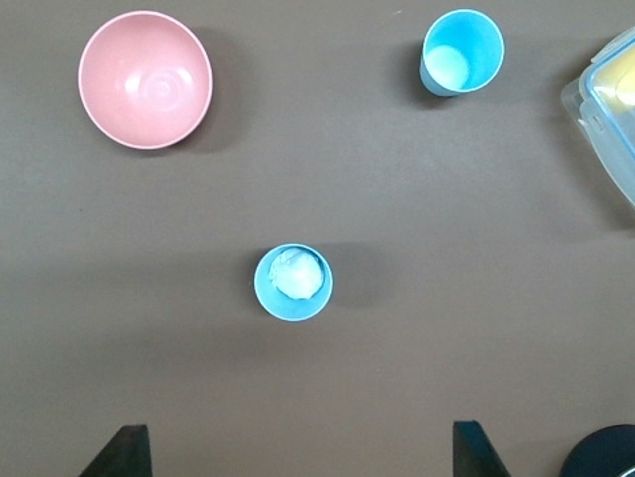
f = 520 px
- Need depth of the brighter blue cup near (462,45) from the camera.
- About 54.7 cm
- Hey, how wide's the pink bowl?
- About 13.3 cm
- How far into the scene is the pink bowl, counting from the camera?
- About 55.2 cm
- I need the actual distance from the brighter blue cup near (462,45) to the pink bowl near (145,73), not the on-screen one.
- About 34.1 cm
